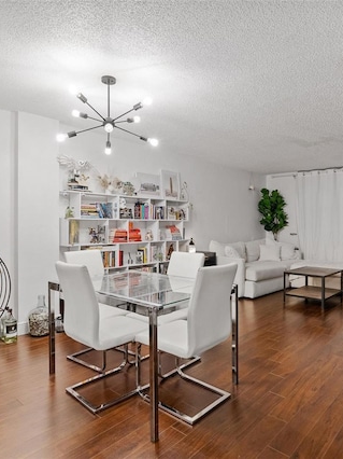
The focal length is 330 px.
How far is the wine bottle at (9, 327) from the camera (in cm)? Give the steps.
Edge pixels: (8, 307), (9, 343)
Real size ≈ 39.1 cm
Apparent size = √((9 - 8)² + (343 - 307)²) = 36 px
Depth = focal length · real size / apparent size = 330 · 39.1 / 36 = 358.4 cm
